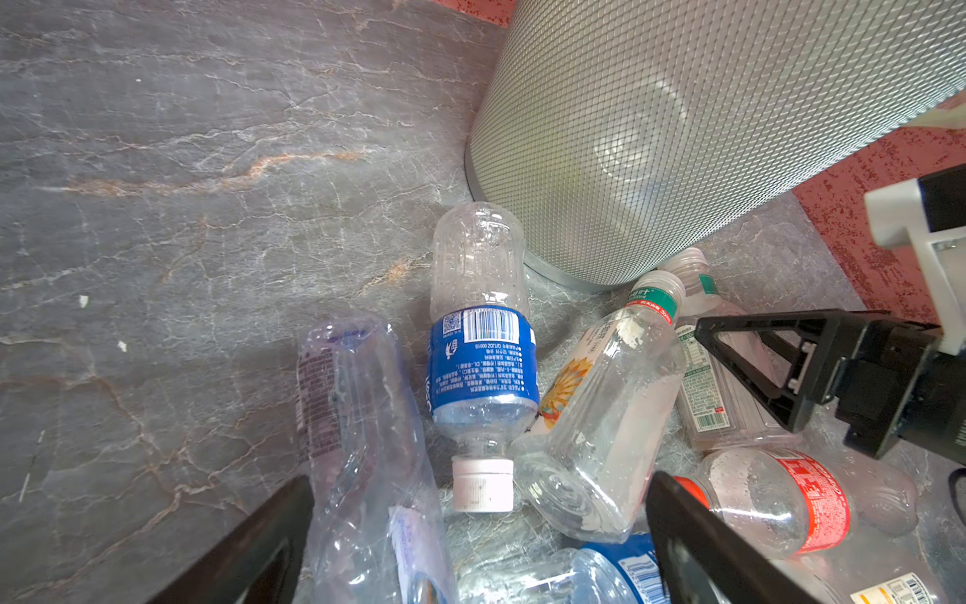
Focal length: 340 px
1. What is the fingertip distance to the blue-labelled bottle at [481, 380]?
0.072 meters
